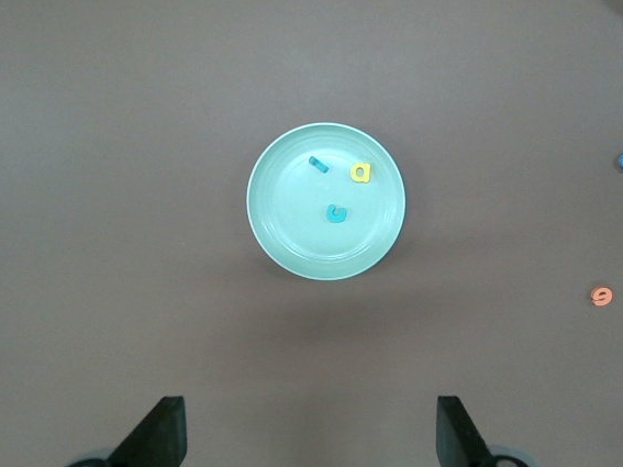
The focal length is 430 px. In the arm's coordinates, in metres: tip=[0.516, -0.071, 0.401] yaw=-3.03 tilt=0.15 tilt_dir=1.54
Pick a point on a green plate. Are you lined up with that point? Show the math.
Green plate: at (300, 176)
Going straight down, the gripper lands at: (338, 219)
Error right in the image ≈ -0.047 m
Error up in the image ≈ 0.056 m
Image right, in the arm's axes = (cos(yaw), sin(yaw)) = (cos(-3.03), sin(-3.03)) = (-0.994, -0.111)
Image up, in the arm's axes = (-sin(yaw), cos(yaw)) = (0.111, -0.994)
Move = error right × image right + error up × image up = -0.047 × (-0.994, -0.111) + 0.056 × (0.111, -0.994) = (0.053, -0.050) m
Target = tip + move = (0.516, -0.071) + (0.053, -0.050) = (0.569, -0.121) m
Distance to move = √(0.053² + (-0.050)²) = 0.073 m
Lined up (within 0.02 m)? 0.073 ≥ 0.02, so no
